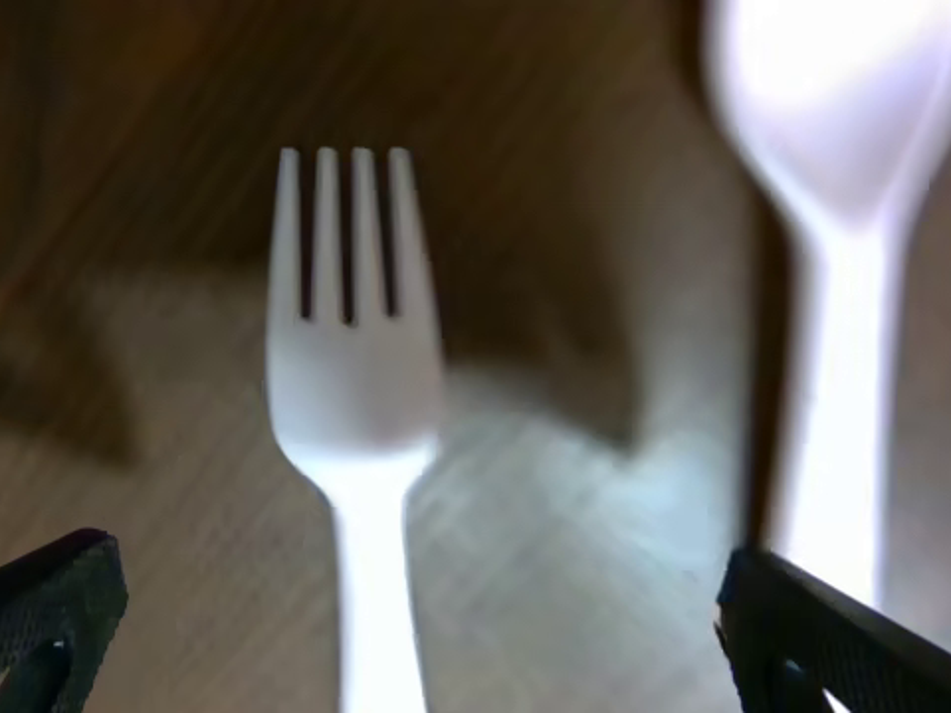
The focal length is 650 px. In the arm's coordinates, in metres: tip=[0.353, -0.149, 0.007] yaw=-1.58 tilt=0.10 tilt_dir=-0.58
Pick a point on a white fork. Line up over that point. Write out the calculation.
White fork: pixel (353, 397)
Going straight down, the gripper lands at: (409, 510)
Error right in the image ≈ -0.009 m
Error up in the image ≈ 0.027 m
Image right, in the arm's axes = (cos(yaw), sin(yaw)) = (cos(-1.58), sin(-1.58)) = (-0.009, -1.000)
Image up, in the arm's axes = (-sin(yaw), cos(yaw)) = (1.000, -0.009)
Move = error right × image right + error up × image up = -0.009 × (-0.009, -1.000) + 0.027 × (1.000, -0.009) = (0.027, 0.009) m
Goal = tip + move = (0.353, -0.149) + (0.027, 0.009) = (0.380, -0.140) m
Distance to move = √(0.027² + 0.009²) = 0.028 m
Lined up before moving (within 0.02 m)? 0.028 ≥ 0.02, so no
